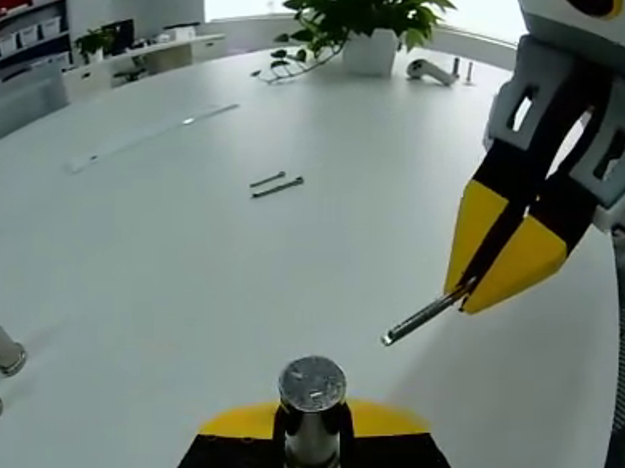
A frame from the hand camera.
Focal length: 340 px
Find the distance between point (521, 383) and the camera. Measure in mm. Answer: ~150 mm.
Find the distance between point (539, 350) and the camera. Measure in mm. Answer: ~167 mm.
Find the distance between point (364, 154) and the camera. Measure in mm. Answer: ~374 mm.
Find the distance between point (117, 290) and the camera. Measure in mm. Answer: ~201 mm.
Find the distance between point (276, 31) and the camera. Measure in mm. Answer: ~2911 mm.
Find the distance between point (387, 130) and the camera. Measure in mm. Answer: ~444 mm.
